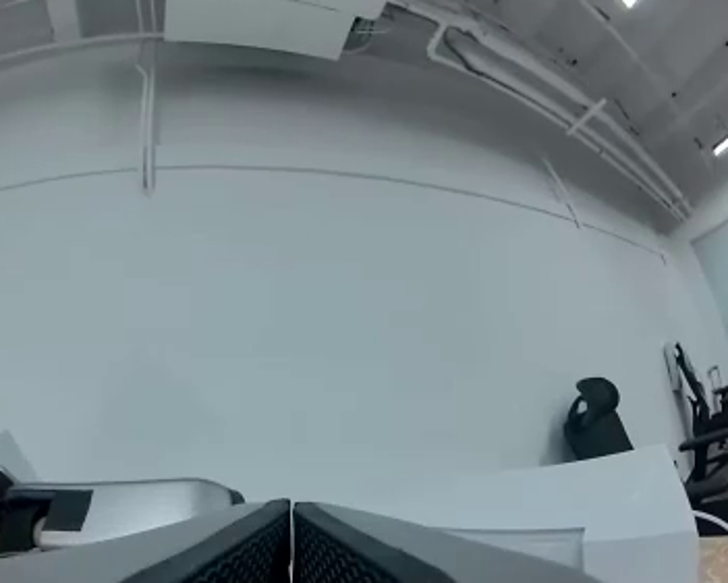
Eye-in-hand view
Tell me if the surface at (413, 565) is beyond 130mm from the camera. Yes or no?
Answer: no
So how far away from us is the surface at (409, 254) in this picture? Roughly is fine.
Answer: approx. 1296mm
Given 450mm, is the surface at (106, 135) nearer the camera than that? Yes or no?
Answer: no
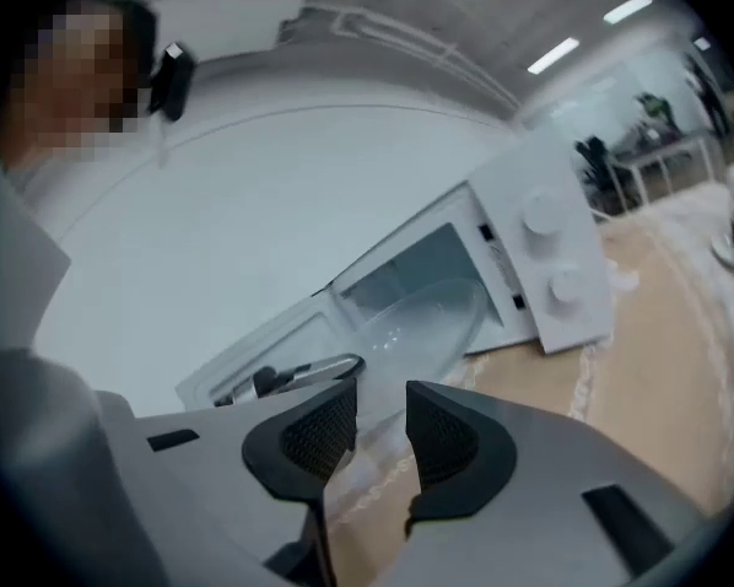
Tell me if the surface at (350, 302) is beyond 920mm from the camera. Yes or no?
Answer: no
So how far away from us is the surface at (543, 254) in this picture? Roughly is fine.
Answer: approx. 137mm
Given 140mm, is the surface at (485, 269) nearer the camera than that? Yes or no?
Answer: no
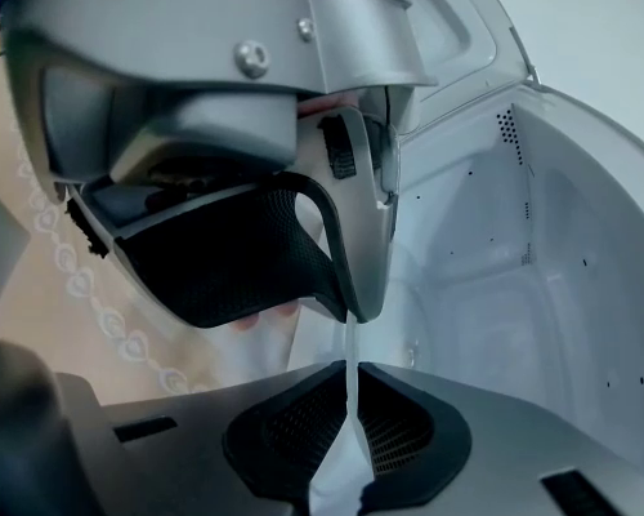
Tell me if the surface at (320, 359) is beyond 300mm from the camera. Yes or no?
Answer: no
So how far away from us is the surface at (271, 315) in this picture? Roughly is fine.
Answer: approx. 152mm
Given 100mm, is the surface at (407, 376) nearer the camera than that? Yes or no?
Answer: yes
